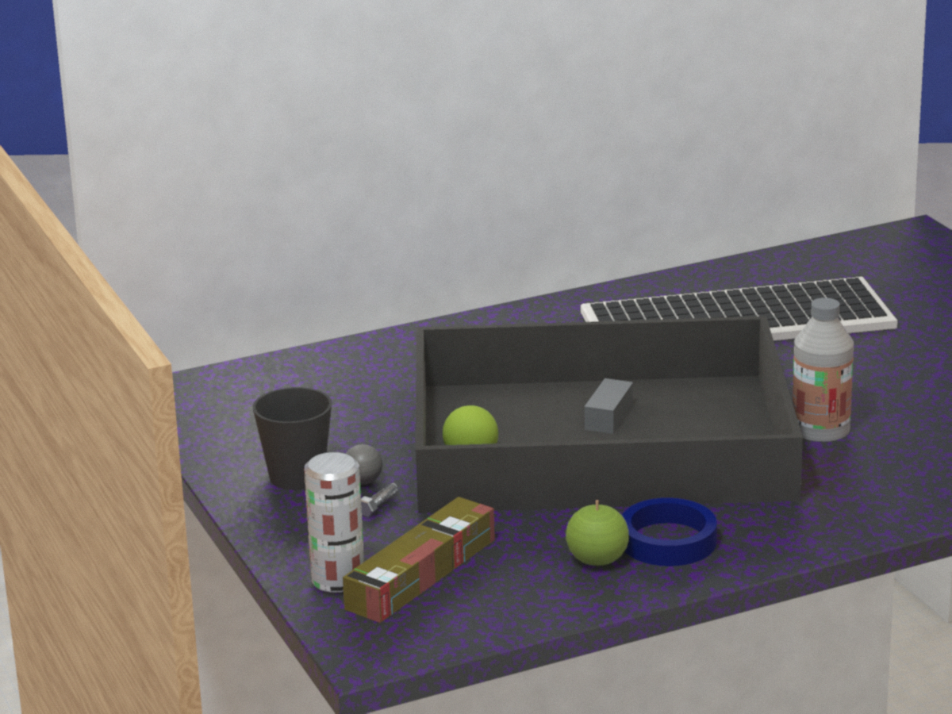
**Let me know whether the block at [608, 405] is farther from the camera than 2m. Answer yes or no.**
yes

**Give me the range from the camera to the ball at [366, 462].**
2.60m

**Tell me how far into the scene the surface at [805, 585] sits, measured from the camera.**
2.45m

**Could you estimate how far the bottle at [823, 374] is from the camera?**
2.66m

**Which of the surface at [744, 296] or the box at [418, 559] is the shorter distance from the camera?**
the box at [418, 559]

**what's the real distance the box at [418, 559] to the bottle at [823, 374]**
0.53m

**Would you say the surface at [600, 366] lies more than 5m from where the camera is? Answer yes or no.**
no

